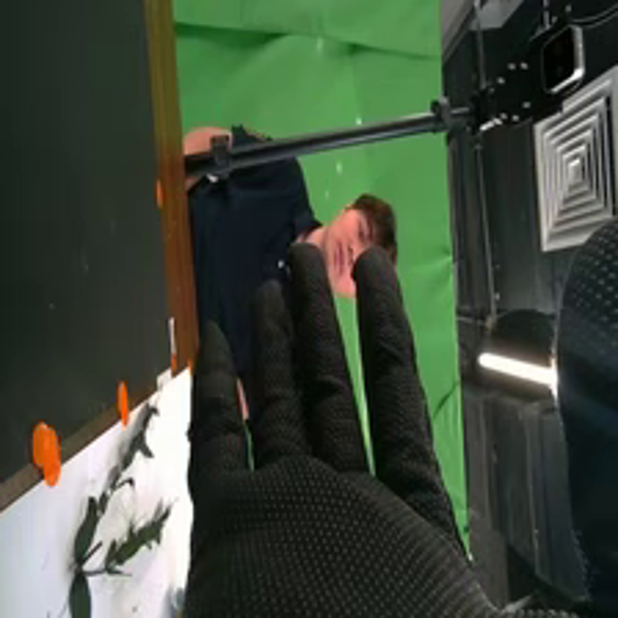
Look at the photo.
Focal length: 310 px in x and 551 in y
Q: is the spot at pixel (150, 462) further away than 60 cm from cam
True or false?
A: False.
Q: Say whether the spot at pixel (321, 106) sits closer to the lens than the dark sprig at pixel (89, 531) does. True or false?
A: False.
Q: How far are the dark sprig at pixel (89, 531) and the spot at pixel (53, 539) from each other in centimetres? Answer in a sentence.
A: A string stretched from the dark sprig at pixel (89, 531) to the spot at pixel (53, 539) would measure 3.0 cm.
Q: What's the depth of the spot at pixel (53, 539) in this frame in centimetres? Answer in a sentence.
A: The distance between the camera and the spot at pixel (53, 539) comes out to 15.5 cm.
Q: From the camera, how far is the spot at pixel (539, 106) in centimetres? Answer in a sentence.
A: From where the picture was taken, the spot at pixel (539, 106) is about 43.6 cm away.
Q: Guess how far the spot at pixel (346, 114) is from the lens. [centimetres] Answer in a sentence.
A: From the viewpoint of this photo, the spot at pixel (346, 114) is 106.4 cm away.
